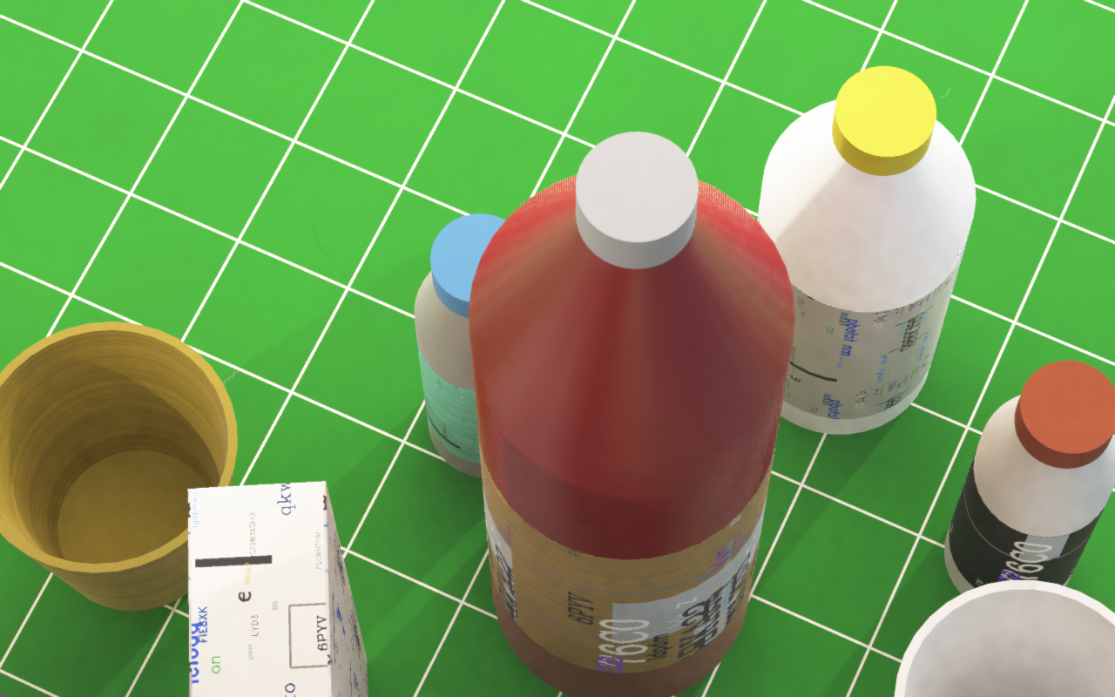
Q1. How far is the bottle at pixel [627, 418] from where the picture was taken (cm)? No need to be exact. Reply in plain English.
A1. It's about 77 centimeters away.

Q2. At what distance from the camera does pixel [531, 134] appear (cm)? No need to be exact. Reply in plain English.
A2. About 108 centimeters.

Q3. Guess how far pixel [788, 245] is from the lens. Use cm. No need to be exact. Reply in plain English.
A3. Approximately 92 centimeters.

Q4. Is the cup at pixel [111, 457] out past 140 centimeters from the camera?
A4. no

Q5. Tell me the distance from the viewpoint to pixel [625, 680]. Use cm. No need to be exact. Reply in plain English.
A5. Roughly 97 centimeters.

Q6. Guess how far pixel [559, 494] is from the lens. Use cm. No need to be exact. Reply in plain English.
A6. Approximately 82 centimeters.

